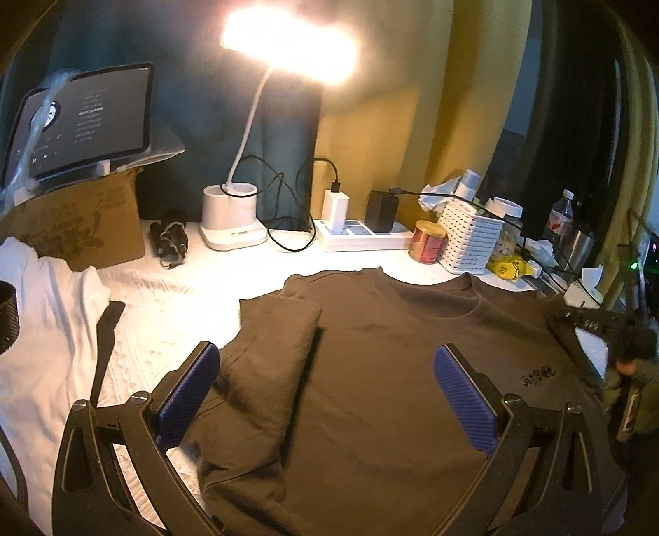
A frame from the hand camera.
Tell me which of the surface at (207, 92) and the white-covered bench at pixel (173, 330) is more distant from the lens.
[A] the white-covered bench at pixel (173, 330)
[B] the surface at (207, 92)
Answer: B
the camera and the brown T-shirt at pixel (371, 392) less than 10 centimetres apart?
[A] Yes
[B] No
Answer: B
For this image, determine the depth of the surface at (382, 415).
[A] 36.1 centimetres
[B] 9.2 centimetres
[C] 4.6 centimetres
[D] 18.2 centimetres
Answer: D
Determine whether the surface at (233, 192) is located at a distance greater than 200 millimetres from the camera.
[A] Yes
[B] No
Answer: A
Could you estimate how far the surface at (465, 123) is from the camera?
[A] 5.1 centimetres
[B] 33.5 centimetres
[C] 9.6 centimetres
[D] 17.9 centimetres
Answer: B
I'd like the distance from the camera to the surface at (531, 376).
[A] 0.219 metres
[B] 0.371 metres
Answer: A
